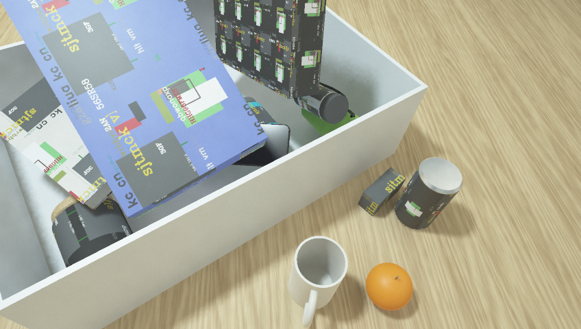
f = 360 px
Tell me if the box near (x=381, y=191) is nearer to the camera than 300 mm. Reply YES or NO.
NO
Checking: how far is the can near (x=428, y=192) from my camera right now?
528 mm
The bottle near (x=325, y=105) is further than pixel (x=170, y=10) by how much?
80 mm
